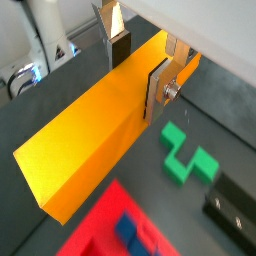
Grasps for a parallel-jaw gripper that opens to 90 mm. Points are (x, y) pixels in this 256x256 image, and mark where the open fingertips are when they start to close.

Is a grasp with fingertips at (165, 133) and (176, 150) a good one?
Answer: No

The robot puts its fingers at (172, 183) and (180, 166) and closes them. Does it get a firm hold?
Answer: Yes

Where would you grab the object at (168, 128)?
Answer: [[155, 136], [181, 156]]

